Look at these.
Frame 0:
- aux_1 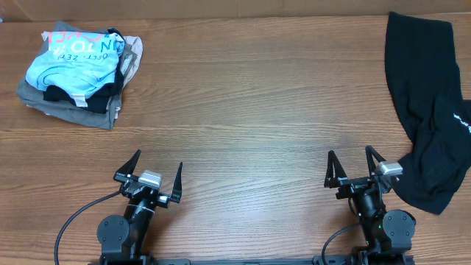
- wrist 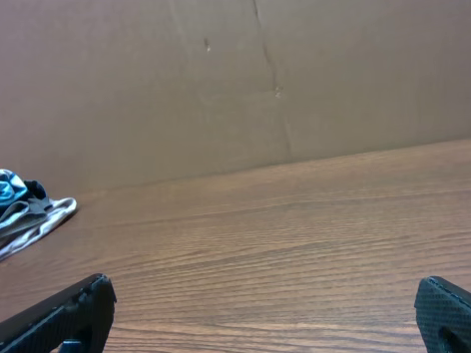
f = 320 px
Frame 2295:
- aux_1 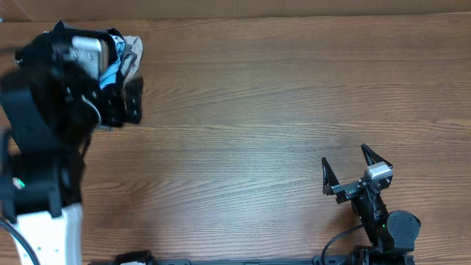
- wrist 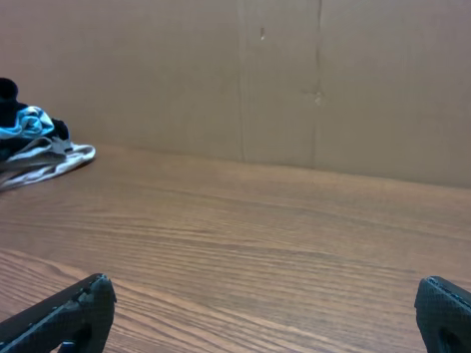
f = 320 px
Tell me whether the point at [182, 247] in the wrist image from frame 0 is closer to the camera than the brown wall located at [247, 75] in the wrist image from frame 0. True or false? True.
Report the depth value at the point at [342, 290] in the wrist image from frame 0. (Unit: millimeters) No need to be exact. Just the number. 322
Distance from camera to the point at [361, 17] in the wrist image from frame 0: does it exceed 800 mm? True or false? False.
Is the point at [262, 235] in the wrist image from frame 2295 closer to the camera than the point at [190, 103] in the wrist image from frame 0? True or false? True.
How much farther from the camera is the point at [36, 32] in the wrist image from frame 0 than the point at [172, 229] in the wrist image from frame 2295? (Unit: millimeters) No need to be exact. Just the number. 177
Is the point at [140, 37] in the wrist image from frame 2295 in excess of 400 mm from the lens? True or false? True.
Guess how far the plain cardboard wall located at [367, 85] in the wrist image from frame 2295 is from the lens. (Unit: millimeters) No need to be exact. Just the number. 542
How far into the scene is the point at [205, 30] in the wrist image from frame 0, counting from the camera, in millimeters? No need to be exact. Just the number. 568
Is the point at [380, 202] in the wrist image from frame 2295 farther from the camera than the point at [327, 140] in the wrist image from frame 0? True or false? False.
